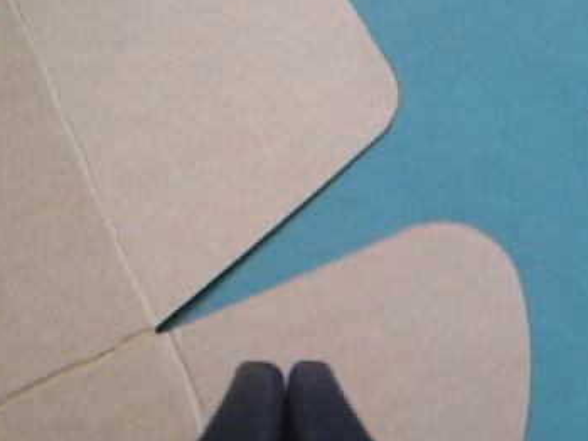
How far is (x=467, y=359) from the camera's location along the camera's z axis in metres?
0.224

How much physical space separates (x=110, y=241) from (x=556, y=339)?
126 mm

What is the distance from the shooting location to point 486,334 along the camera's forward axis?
0.227 m

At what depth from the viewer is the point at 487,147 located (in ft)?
0.817

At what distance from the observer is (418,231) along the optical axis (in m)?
0.239

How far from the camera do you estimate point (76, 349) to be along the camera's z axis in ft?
0.743

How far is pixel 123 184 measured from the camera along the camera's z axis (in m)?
0.245

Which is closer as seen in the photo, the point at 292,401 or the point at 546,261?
the point at 292,401

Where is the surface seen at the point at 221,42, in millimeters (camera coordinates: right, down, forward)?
(-23, -57, 264)

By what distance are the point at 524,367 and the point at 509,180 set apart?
0.180 feet

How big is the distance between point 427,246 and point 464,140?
36mm

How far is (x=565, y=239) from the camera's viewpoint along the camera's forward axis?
0.776 ft

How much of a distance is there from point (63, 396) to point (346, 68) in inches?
5.05

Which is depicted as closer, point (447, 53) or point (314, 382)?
point (314, 382)

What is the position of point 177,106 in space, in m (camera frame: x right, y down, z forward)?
(-0.036, -0.035, 0.255)

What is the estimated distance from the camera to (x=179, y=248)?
0.778ft

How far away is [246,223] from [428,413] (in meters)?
0.072

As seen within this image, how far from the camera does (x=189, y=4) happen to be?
27.0 centimetres

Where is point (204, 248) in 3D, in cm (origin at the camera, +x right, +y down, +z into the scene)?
(-2.6, 0.8, 23.7)

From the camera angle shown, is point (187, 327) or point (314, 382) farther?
point (187, 327)

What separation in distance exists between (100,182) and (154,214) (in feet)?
0.065
